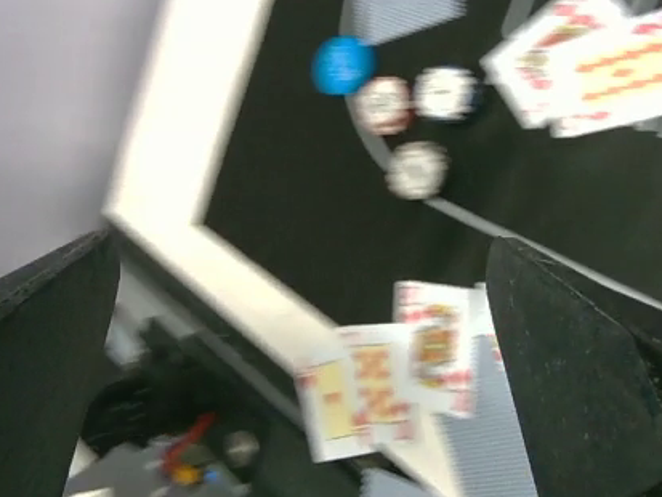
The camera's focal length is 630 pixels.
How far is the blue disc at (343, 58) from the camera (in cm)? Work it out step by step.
True size ~ 5.2 cm
Endpoints: (343, 36), (343, 96)
Apparent size = 96 - 36 = 60 px
Depth = focal length * true size / apparent size = 630 * 5.2 / 60 = 54.6 cm
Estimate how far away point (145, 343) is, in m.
0.678
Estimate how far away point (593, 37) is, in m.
0.398
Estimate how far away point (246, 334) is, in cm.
58.7
